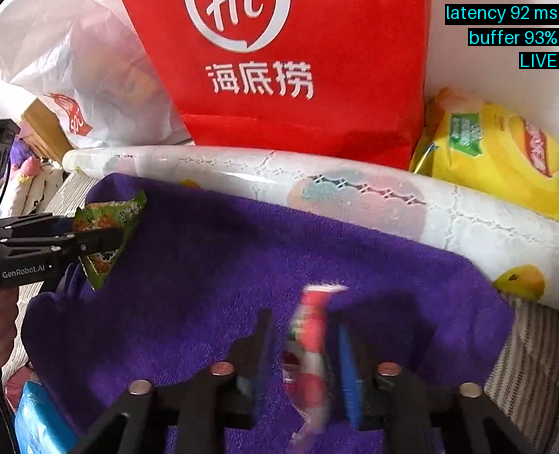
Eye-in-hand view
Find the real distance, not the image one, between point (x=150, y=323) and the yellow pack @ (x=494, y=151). Approx. 0.285 metres.
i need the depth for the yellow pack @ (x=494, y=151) Approx. 0.146 metres.
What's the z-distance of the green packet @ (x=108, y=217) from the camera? Approx. 0.194 metres.
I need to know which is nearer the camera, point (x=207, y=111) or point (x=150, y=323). Point (x=150, y=323).
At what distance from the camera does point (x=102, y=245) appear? Approx. 0.184 metres.
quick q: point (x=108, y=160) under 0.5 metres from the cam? Yes.
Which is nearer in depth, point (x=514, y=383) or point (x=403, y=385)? Point (x=403, y=385).
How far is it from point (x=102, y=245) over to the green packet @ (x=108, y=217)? Approx. 0.025 metres.
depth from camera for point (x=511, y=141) Approx. 0.146 metres.
